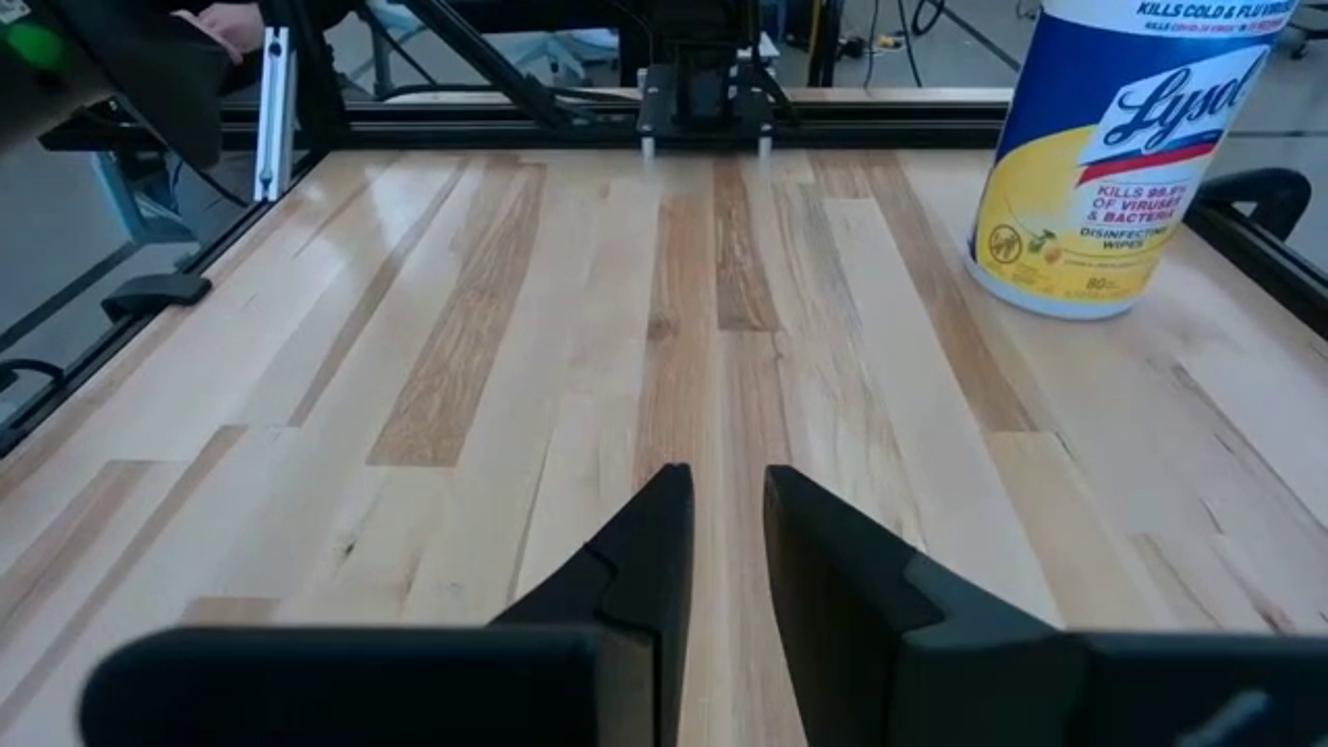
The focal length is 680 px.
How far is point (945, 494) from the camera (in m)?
0.31
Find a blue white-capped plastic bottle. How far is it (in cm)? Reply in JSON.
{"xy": [1142, 69], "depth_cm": 32.4}
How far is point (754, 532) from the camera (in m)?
0.30
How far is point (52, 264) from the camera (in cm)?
218.5
